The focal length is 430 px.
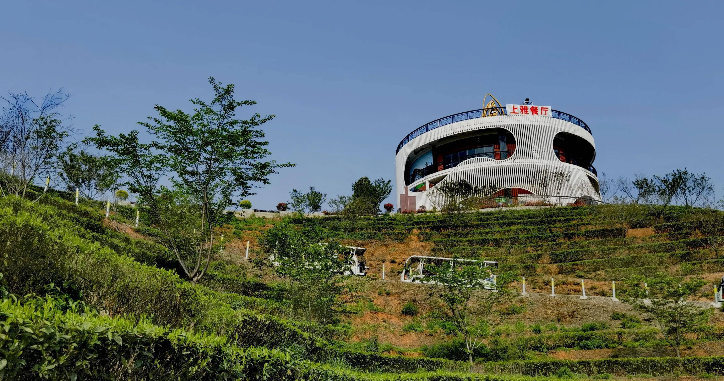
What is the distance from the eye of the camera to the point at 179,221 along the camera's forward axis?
1459cm

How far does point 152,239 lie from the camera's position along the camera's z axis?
21203 millimetres

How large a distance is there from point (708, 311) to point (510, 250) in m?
14.2

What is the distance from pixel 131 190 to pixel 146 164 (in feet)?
3.14

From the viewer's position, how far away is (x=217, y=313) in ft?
23.1

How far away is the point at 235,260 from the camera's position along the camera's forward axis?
2392 cm

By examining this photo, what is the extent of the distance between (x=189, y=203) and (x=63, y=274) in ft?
29.4

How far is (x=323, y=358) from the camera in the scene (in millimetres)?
9656

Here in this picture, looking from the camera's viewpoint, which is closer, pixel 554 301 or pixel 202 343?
pixel 202 343

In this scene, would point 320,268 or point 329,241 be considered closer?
point 320,268

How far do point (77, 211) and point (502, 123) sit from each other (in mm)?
36070

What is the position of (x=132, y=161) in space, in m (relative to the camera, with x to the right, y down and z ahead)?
(-6.91, -0.88, 13.09)

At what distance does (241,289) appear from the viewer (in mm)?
16172

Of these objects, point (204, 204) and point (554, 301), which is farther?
point (554, 301)

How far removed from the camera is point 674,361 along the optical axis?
11.1 meters

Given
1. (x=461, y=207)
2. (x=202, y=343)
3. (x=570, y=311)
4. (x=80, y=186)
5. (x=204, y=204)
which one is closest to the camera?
(x=202, y=343)

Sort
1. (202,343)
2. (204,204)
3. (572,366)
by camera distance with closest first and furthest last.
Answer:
(202,343) < (572,366) < (204,204)

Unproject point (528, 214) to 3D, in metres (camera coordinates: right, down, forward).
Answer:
(13.51, 1.96, 35.28)

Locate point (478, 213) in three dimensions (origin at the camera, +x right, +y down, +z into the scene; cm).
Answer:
(958, 193, 3566)

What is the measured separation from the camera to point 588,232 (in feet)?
98.0

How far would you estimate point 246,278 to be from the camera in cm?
1844

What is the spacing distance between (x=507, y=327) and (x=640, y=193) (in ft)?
77.1

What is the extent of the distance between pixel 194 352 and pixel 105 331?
3.25ft
